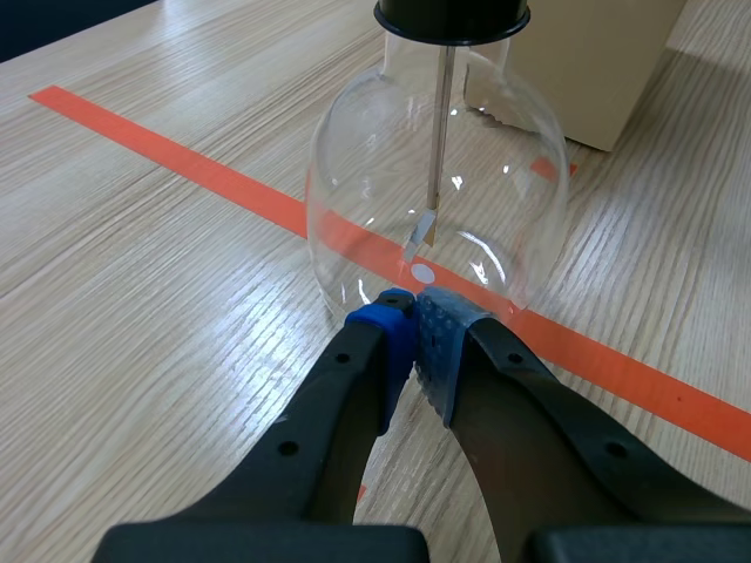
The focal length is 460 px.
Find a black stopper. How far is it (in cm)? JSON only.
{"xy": [439, 22], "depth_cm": 10.8}
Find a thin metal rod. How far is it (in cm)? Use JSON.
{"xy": [444, 76], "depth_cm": 11.8}
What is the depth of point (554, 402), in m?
0.086
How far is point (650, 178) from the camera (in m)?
0.259
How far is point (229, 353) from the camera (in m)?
0.187
